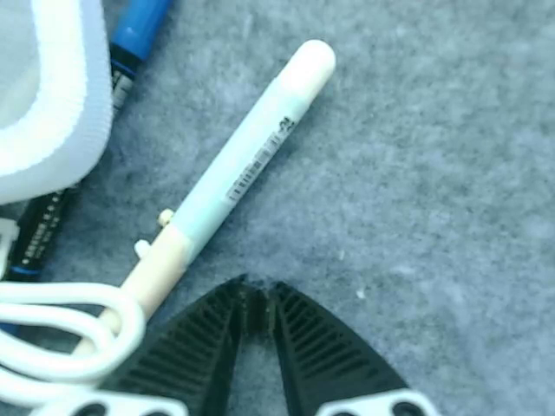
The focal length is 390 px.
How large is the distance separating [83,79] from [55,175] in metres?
0.022

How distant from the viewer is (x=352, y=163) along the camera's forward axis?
114 millimetres

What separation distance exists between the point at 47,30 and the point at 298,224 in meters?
0.076

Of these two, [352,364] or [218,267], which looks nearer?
[352,364]

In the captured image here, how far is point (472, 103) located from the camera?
11.2cm

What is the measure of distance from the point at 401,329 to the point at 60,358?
91mm

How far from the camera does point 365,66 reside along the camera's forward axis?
0.368ft

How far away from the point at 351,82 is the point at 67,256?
0.325 feet

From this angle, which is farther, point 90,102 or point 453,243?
point 453,243

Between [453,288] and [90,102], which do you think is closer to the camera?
[90,102]

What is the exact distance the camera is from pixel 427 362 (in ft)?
0.381

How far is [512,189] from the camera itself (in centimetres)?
11.3

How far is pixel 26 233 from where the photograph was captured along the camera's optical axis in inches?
4.30

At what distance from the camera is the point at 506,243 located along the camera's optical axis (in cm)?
11.4

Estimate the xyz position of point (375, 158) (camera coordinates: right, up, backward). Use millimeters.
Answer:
(25, 15, -113)

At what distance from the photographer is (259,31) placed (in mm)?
112

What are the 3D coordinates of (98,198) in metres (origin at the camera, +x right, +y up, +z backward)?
(-0.057, 0.003, -0.117)

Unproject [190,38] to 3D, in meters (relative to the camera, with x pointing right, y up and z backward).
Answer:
(-0.028, 0.049, -0.113)

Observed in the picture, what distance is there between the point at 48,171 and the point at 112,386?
4.8 centimetres

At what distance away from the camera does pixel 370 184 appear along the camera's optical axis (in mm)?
114

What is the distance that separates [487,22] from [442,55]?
0.015m
